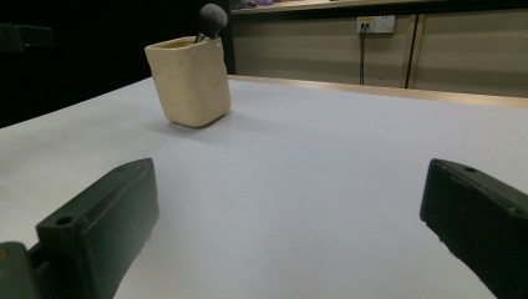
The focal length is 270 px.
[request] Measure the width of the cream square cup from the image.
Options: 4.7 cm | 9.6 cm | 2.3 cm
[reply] 9.6 cm
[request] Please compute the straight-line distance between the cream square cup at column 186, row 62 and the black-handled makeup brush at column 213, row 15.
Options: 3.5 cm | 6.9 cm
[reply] 6.9 cm
